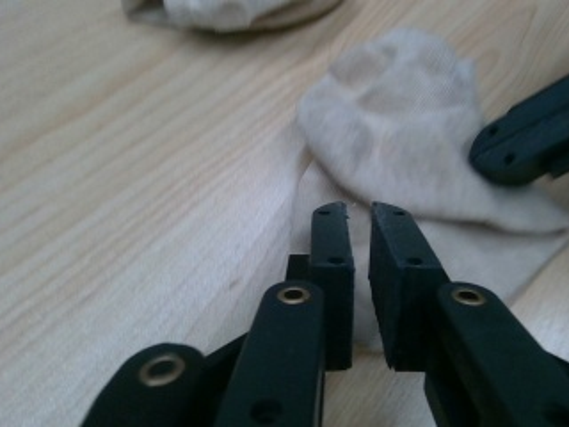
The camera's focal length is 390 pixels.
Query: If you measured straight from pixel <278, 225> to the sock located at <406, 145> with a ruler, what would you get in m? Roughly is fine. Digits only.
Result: 0.05
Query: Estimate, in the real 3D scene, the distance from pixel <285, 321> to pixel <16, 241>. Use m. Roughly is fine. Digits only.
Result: 0.11
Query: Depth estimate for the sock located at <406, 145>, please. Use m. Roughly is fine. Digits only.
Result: 0.11
